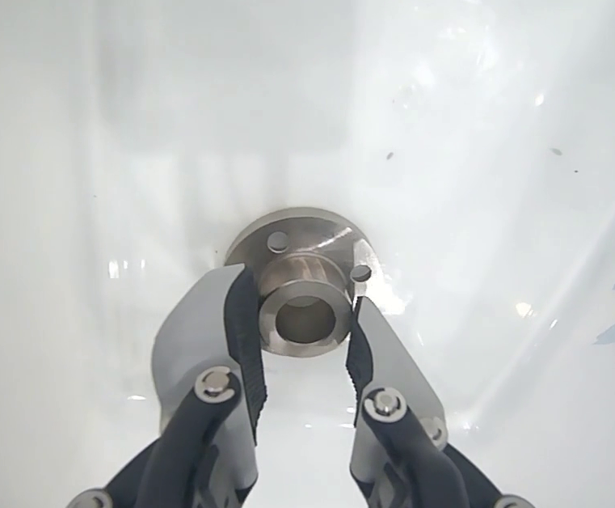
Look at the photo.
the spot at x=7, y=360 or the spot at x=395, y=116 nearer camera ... spot at x=395, y=116
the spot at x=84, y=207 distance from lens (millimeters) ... 122
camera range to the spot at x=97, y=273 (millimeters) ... 133
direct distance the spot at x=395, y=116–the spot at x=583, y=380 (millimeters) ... 156
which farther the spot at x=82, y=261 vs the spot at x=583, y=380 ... spot at x=583, y=380
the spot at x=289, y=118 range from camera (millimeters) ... 117
